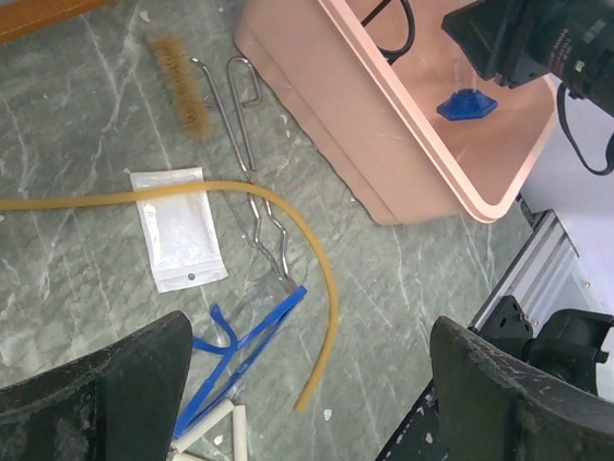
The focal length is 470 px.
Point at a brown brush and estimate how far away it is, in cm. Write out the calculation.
Position in the image: (182, 82)
Edge pixels: (161, 34), (203, 137)
Size in pixels = sqrt((203 - 161)**2 + (137 - 34)**2) = 111 px
Physical size ~ 9.4 cm
Distance = focal length * physical size / size in pixels = 470 * 9.4 / 111 = 39.8 cm
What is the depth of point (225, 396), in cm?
38.7
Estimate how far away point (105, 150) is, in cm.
36.4
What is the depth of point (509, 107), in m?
0.519
